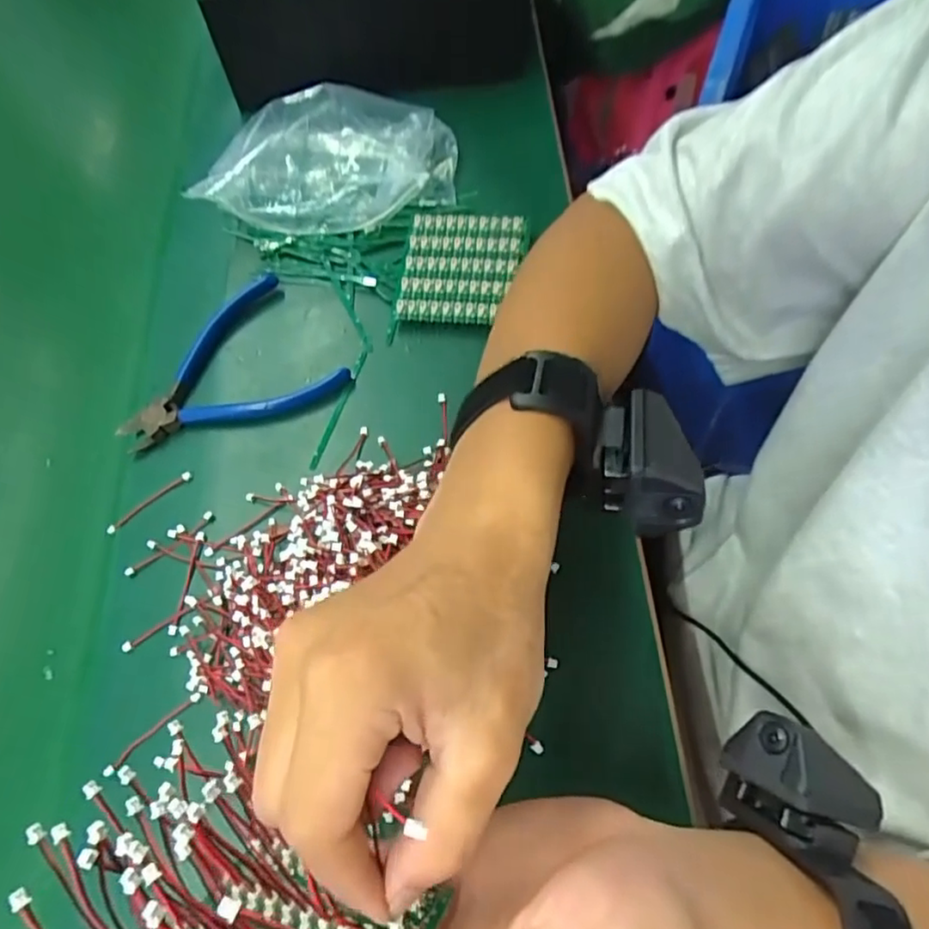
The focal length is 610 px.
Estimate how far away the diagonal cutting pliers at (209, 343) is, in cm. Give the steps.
Edge pixels: (118, 432), (353, 378)
Physical size across the line of sight ≈ 15.5 cm
Apparent size = √((353 - 118)² + (432 - 378)²) = 241 px
Depth = focal length · physical size / apparent size = 610 · 15.5 / 241 = 39.2 cm
